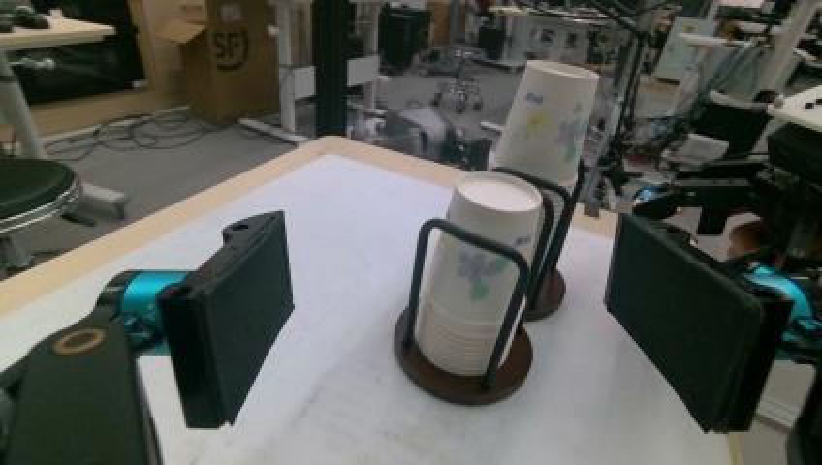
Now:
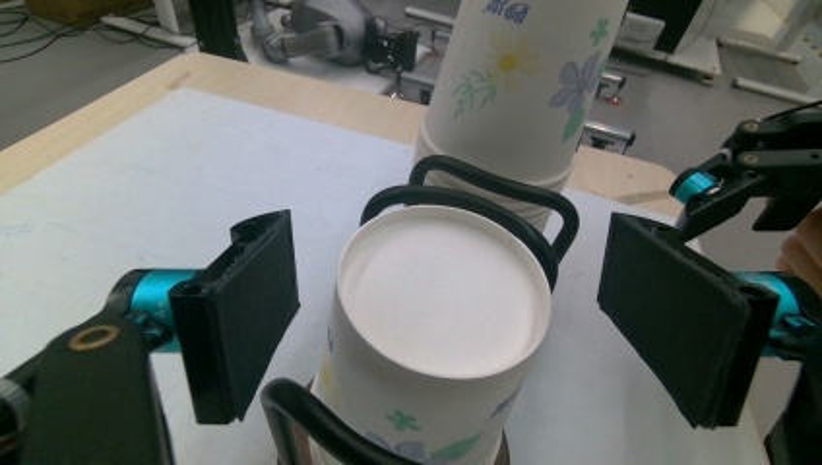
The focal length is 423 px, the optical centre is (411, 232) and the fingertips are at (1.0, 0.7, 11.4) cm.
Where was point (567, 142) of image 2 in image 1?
[567, 164]
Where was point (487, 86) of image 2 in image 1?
[525, 132]
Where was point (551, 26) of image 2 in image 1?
[555, 105]
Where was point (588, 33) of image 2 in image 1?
[572, 109]
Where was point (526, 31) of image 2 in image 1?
[542, 108]
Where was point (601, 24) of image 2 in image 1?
[578, 105]
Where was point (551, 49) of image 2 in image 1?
[555, 115]
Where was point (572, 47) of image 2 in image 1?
[565, 115]
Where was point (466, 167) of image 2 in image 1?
[513, 170]
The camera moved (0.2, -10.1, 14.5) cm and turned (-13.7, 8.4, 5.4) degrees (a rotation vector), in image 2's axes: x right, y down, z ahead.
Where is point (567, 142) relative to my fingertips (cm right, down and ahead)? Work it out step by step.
Match in image 1: (567, 164)
Lens distortion: small
Without the rotation = (567, 164) rotated by (13.7, -8.4, -5.4) degrees = (496, 47)
Shift in y = 47 - 142 = -95 px
Pixels from centre = 47 - 232 = -185 px
Depth = (focal length × move down - pixels from centre × move ahead) / shift = (423 × (-10.1) - (-185) × 14.5) / (-95) = (-4272.3 - (-2682.5)) / (-95) = -1589.8 / (-95) = 16.7 cm
Right of the camera = (x - centre x) × depth / focal length = (567 - 411) × 16.7 / 423 = 6.2 cm
Down from the camera = (y - centre y) × depth / focal length = (142 - 232) × 16.7 / 423 = -3.6 cm
Offset = (right, down, depth) - fingertips = (6.2, -3.6, 16.7) - (1.0, 0.7, 11.4) = (5.2, -4.3, 5.3) cm
Between the fingers? no
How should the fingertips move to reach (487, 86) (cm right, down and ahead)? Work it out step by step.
Match in image 1: (525, 132)
Lens distortion: small
Without the rotation = (525, 132) rotated by (13.7, -8.4, -5.4) degrees = (452, 13)
Shift in y = 13 - 86 = -73 px
Pixels from centre = 13 - 232 = -219 px
Depth = (focal length × move down - pixels from centre × move ahead) / shift = (423 × (-10.1) - (-219) × 14.5) / (-73) = (-4272.3 - (-3175.5)) / (-73) = -1096.8 / (-73) = 15.0 cm
Right of the camera = (x - centre x) × depth / focal length = (487 - 411) × 15.0 / 423 = 2.7 cm
Down from the camera = (y - centre y) × depth / focal length = (86 - 232) × 15.0 / 423 = -5.2 cm
Offset = (right, down, depth) - fingertips = (2.7, -5.2, 15.0) - (1.0, 0.7, 11.4) = (1.7, -5.9, 3.6) cm
Between the fingers? no
